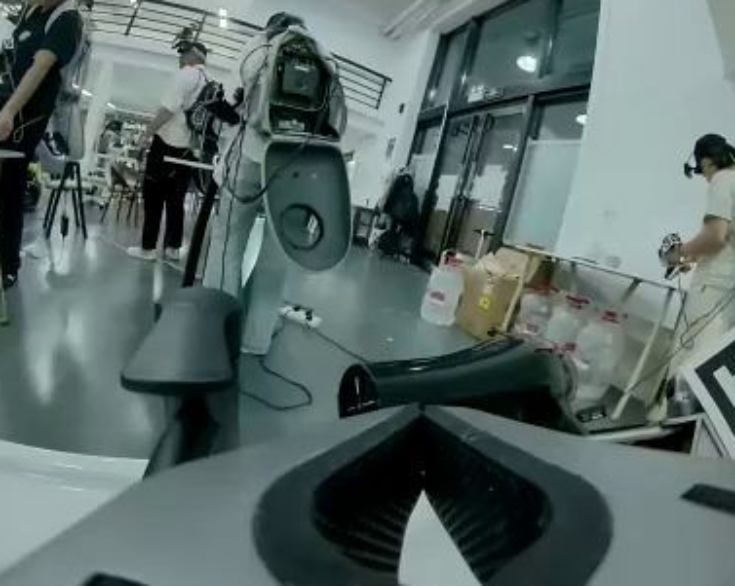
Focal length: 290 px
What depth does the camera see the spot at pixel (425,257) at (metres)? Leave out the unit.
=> 4.66
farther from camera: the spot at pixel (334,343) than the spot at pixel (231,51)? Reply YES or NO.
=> NO.
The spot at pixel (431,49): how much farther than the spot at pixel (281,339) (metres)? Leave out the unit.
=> 3.13
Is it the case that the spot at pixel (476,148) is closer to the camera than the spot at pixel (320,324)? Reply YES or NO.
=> NO.
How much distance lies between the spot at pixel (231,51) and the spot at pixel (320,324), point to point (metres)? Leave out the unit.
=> 6.09
